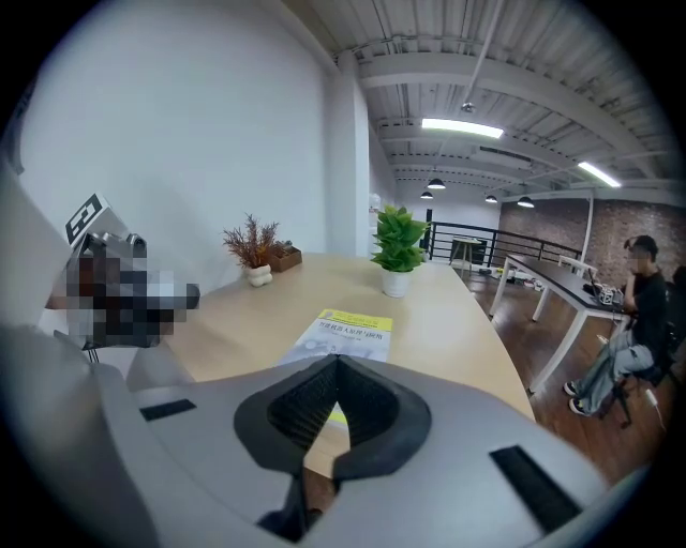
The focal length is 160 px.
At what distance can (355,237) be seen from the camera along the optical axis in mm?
1533

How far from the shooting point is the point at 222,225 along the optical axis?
1.981 feet

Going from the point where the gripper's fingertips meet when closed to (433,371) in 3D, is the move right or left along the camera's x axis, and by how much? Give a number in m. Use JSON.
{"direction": "right", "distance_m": 0.181}

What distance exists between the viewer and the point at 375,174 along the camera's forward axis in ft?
10.40

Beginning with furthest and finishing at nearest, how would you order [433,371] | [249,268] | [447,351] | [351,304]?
[249,268] > [351,304] > [447,351] > [433,371]

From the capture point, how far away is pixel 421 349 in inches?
12.03

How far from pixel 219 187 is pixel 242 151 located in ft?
0.75

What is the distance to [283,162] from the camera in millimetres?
854

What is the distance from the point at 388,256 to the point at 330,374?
42.6 centimetres

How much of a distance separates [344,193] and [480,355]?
59.49 inches

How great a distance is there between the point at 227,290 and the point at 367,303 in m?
0.56

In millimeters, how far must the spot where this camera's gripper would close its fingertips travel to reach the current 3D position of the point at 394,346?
267

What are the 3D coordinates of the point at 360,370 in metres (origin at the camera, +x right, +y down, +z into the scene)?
(0.012, 0.056, 0.087)

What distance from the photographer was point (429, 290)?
562mm

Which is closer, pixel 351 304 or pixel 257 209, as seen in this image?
pixel 351 304

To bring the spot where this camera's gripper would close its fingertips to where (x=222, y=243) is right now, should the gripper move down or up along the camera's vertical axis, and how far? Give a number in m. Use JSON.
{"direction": "up", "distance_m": 0.198}

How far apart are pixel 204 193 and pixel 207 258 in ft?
0.88

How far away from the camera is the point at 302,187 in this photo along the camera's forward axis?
3.530 feet

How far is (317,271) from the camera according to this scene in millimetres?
778

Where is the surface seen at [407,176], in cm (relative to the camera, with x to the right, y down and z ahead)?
(217.3, -320.4, 447.5)

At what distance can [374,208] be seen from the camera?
6.886 ft

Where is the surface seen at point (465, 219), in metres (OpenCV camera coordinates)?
(4.045, -1.808, 4.289)

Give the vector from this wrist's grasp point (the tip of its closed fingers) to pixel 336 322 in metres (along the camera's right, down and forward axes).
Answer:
(-0.002, 0.058, 0.270)

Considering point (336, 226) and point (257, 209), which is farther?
point (336, 226)

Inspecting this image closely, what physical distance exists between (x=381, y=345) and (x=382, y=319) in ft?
0.27

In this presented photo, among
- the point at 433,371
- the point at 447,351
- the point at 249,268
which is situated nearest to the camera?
the point at 433,371

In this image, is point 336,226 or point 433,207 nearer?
point 336,226
